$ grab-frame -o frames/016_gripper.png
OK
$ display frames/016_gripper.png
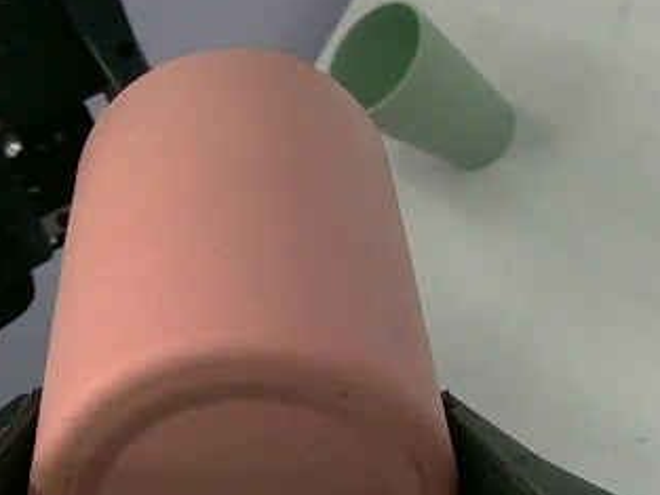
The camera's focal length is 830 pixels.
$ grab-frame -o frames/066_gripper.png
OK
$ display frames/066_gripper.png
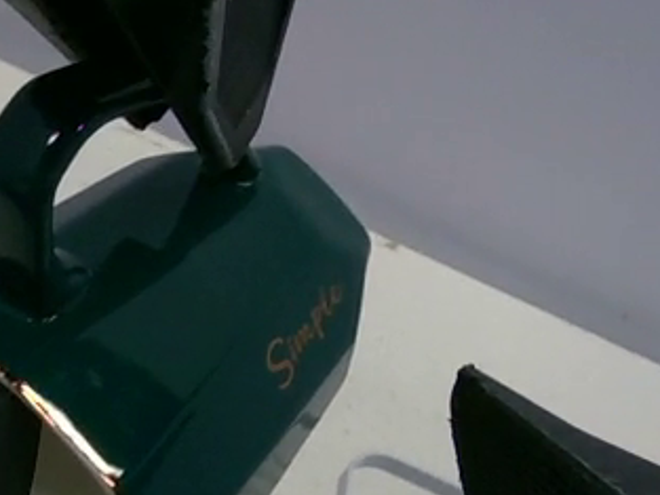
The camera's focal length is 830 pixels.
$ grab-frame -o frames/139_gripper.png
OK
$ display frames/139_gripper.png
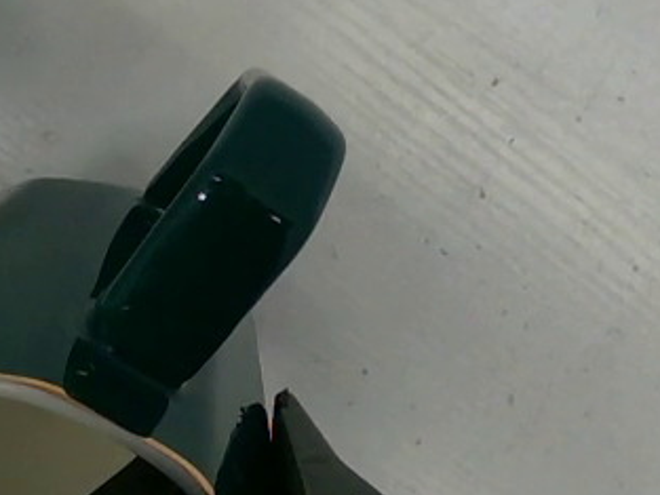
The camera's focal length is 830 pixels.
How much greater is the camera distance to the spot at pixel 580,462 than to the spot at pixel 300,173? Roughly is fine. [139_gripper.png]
The spot at pixel 580,462 sits 14 cm further back.
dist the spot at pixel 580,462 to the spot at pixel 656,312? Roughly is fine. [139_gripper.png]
It comes to 5 cm.
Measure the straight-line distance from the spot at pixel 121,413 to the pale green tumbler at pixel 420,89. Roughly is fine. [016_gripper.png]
Roughly 47 cm in a straight line.
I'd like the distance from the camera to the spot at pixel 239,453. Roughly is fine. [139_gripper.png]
It's roughly 11 cm from the lens.
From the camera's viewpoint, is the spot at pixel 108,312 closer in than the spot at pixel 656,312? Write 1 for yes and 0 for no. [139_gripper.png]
1
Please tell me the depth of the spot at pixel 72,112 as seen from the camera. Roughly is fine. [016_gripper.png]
About 30 cm.
